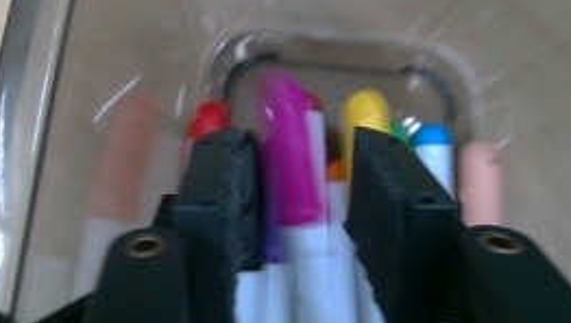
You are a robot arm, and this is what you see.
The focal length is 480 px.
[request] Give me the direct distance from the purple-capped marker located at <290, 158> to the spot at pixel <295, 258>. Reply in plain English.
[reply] Measured in 3D, the distance from the purple-capped marker located at <290, 158> to the spot at pixel <295, 258> is 3.6 cm.
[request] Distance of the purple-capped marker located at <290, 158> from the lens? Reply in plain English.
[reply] The distance from the camera to the purple-capped marker located at <290, 158> is 17.5 cm.
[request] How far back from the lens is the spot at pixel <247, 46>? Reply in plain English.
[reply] Measured from the camera, the spot at pixel <247, 46> is 21.1 cm away.
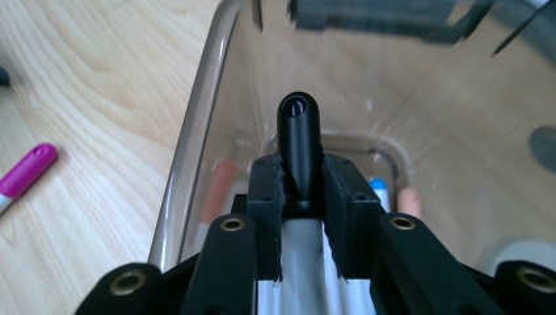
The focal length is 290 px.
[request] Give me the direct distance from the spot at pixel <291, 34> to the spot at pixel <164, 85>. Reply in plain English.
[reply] Measured in 3D, the distance from the spot at pixel <291, 34> to the spot at pixel <164, 85> is 15.2 cm.
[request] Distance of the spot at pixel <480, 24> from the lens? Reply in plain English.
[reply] The distance from the camera to the spot at pixel <480, 24> is 14.5 cm.
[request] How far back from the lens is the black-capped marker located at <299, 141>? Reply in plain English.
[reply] Measured from the camera, the black-capped marker located at <299, 141> is 11.0 cm away.
